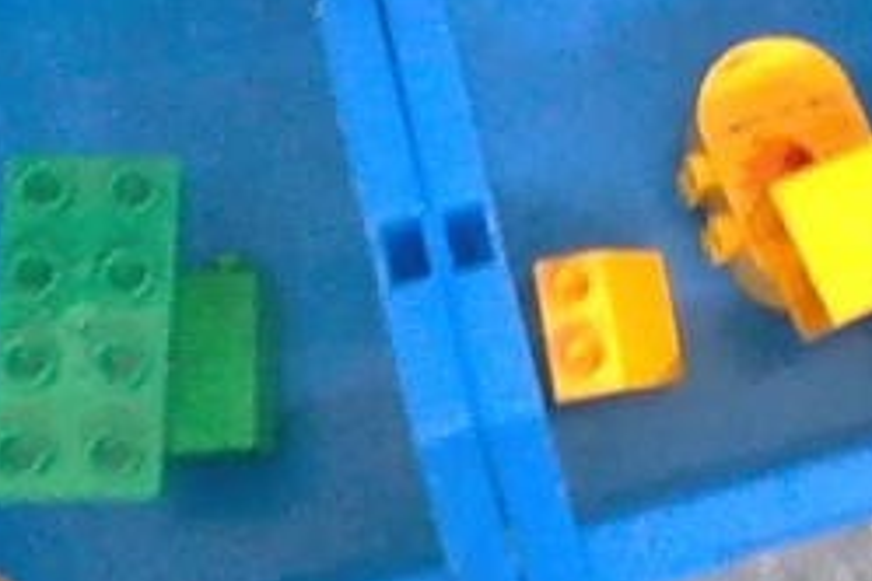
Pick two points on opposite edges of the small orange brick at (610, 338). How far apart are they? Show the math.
Actual span ≈ 3.2 cm
Endpoints: (595, 253), (621, 394)
Span in pixels = √((621 - 595)² + (394 - 253)²) = 143 px
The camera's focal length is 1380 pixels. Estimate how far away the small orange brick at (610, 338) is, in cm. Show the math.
Distance from the camera = focal length × actual span / span in pixels = 1380 × 3.2 / 143 = 30.9 cm
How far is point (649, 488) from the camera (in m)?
0.327
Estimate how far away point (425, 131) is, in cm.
23.9
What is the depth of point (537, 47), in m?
0.360
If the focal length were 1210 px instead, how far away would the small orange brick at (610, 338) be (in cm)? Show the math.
Distance from the camera = focal length × actual span / span in pixels = 1210 × 3.2 / 143 = 27.1 cm
